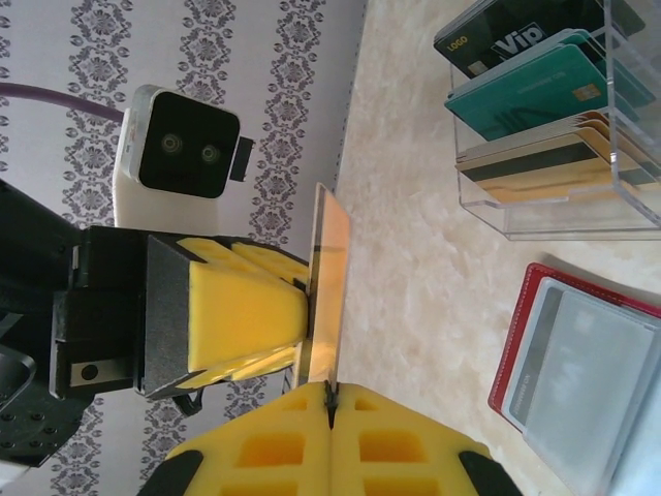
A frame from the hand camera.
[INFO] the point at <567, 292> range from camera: 22.4 centimeters
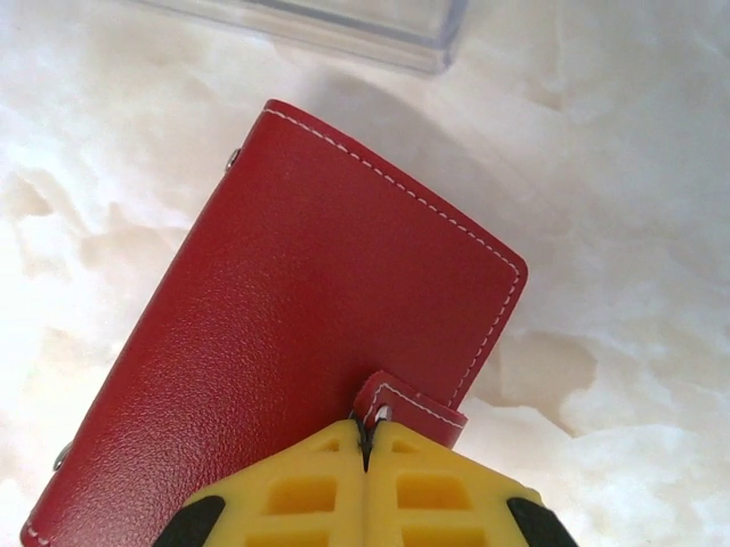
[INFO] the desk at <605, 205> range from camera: 12.6 centimeters
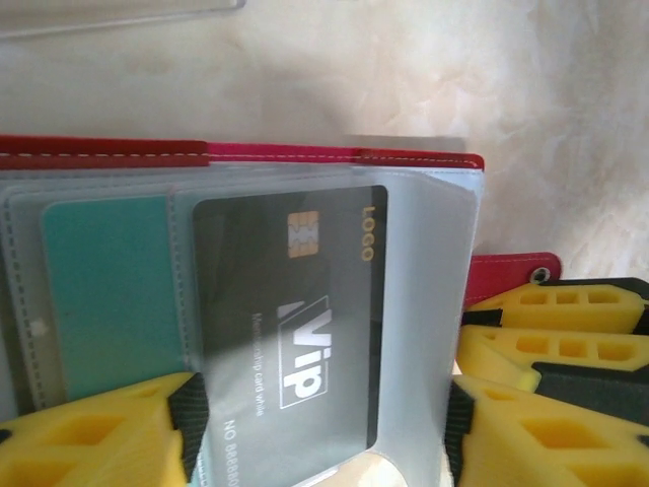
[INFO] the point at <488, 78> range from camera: 14.7 centimeters
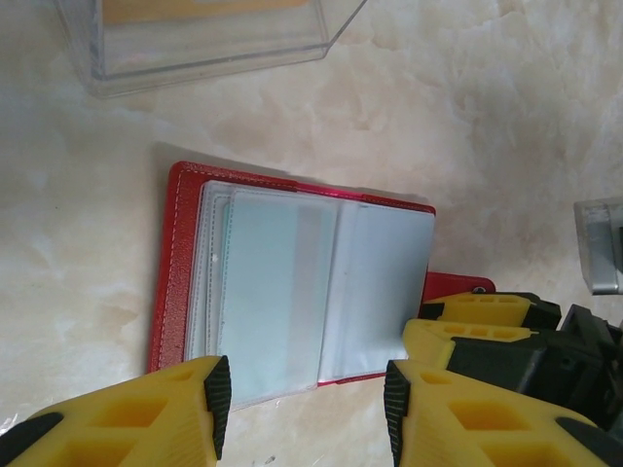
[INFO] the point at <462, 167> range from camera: 25.4 centimeters
